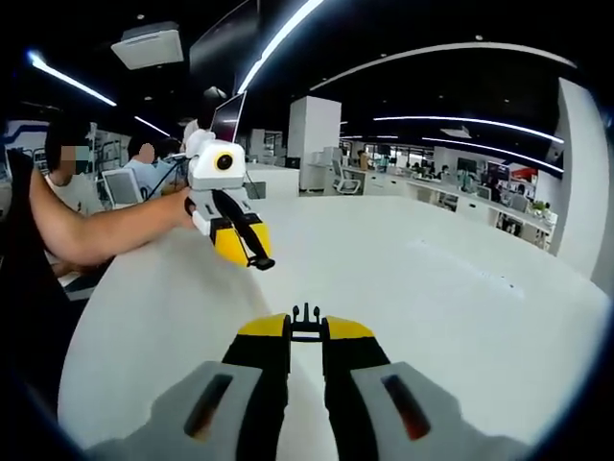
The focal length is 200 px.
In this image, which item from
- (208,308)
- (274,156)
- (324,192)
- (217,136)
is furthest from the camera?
(274,156)

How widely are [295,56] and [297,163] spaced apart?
101.87 inches

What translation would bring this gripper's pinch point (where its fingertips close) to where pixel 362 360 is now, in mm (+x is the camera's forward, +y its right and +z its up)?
(-62, 11, 3)

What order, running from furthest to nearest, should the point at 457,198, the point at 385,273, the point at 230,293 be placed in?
the point at 457,198, the point at 385,273, the point at 230,293

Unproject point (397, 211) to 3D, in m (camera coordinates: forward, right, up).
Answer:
(0.663, 0.323, 0.059)

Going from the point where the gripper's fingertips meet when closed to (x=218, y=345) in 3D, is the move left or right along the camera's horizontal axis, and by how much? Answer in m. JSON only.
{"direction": "left", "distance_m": 0.089}

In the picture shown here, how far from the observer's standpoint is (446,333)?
15.4 cm

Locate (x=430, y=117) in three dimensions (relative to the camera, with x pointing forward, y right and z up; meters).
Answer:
(3.530, 2.888, 2.585)

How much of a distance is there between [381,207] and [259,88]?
187.78 inches

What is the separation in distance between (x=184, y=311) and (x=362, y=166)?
3.585m

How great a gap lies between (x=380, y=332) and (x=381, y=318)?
22 mm

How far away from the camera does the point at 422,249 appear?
361mm

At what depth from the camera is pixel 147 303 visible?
0.554 feet

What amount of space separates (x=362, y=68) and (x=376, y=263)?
3732 mm

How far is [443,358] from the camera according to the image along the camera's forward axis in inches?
4.93

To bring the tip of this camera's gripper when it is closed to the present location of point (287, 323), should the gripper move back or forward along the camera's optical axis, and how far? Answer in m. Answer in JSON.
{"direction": "back", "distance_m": 0.030}

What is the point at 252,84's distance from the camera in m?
3.657

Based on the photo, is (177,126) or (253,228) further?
(177,126)

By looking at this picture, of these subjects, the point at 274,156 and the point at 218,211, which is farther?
the point at 274,156

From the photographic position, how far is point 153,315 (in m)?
0.156

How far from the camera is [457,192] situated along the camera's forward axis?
6.578 ft

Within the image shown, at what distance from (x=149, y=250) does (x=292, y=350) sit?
315 mm

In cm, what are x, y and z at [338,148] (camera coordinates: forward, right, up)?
(374.2, 62.8, 158.4)

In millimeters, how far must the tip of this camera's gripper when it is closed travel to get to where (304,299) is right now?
96

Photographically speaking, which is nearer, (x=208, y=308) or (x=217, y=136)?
(x=208, y=308)

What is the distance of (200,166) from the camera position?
0.724 feet

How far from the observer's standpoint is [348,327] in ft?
0.315
